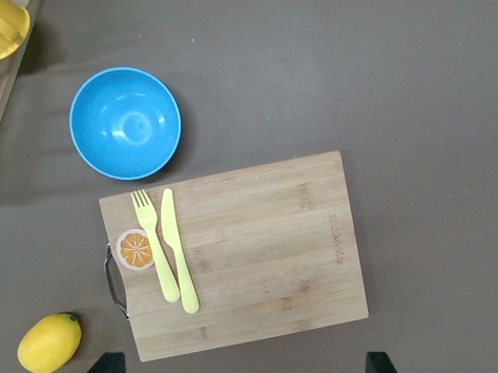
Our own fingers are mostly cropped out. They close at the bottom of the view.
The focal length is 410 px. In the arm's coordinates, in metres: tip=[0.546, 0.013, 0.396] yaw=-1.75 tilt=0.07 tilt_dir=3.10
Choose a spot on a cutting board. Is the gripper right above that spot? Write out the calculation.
Cutting board: pixel (267, 233)
Where the gripper would land: (262, 209)
Gap right in the picture ≈ 0.006 m
Gap up in the picture ≈ -0.033 m
Picture right, in the arm's axes = (cos(yaw), sin(yaw)) = (cos(-1.75), sin(-1.75)) = (-0.178, -0.984)
Picture up, in the arm's axes = (-sin(yaw), cos(yaw)) = (0.984, -0.178)
Move = gap right × picture right + gap up × picture up = 0.006 × (-0.178, -0.984) + (-0.033) × (0.984, -0.178) = (-0.034, 0.000) m
Target = tip + move = (0.546, 0.013) + (-0.034, 0.000) = (0.512, 0.013) m
Distance to move = √((-0.034)² + 0.000²) = 0.034 m
Lined up (within 0.02 m)? 0.034 ≥ 0.02, so no
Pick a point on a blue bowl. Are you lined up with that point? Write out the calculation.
Blue bowl: pixel (125, 116)
Where the gripper would land: (262, 209)
Gap right in the picture ≈ -0.176 m
Gap up in the picture ≈ 0.128 m
Picture right, in the arm's axes = (cos(yaw), sin(yaw)) = (cos(-1.75), sin(-1.75)) = (-0.178, -0.984)
Picture up, in the arm's axes = (-sin(yaw), cos(yaw)) = (0.984, -0.178)
Move = gap right × picture right + gap up × picture up = -0.176 × (-0.178, -0.984) + 0.128 × (0.984, -0.178) = (0.157, 0.150) m
Target = tip + move = (0.546, 0.013) + (0.157, 0.150) = (0.703, 0.163) m
Distance to move = √(0.157² + 0.150²) = 0.217 m
Lined up (within 0.02 m)? 0.217 ≥ 0.02, so no
